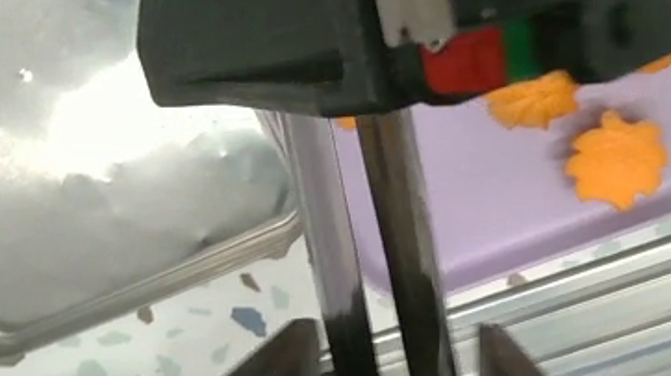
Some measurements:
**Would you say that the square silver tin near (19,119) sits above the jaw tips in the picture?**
yes

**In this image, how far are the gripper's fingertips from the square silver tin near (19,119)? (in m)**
0.220 metres

